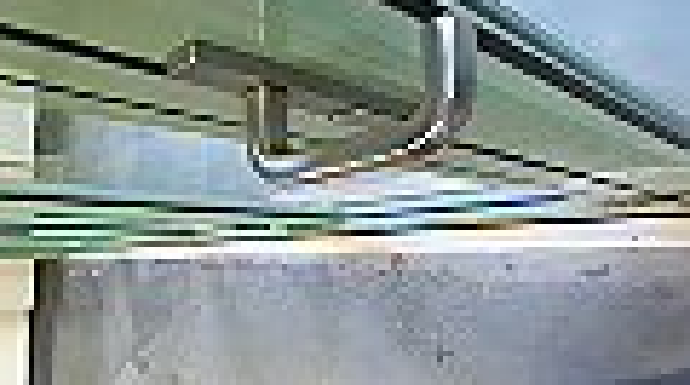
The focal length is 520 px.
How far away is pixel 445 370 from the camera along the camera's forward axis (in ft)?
4.600

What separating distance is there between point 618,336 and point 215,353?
5.292 ft

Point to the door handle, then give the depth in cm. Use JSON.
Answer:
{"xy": [451, 77], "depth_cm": 19.0}

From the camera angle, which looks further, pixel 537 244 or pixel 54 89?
pixel 537 244

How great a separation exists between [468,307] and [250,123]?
1205mm

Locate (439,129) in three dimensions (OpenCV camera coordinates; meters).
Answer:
(0.034, -0.023, 0.192)

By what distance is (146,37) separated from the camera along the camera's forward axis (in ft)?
0.760

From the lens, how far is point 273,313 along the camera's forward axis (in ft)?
6.367

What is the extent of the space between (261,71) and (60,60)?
99 millimetres

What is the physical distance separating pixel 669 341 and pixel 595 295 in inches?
6.28

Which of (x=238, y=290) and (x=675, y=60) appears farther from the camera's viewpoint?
(x=238, y=290)

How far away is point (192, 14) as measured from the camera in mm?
214

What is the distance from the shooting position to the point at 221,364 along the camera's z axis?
2.157 meters

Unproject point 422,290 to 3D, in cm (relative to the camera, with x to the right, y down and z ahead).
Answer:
(21.9, 28.0, 148.4)

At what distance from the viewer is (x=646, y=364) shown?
3.523 ft

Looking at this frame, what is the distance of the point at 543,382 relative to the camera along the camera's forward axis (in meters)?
1.216

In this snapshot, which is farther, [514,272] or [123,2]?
[514,272]

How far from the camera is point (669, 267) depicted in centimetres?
106.7
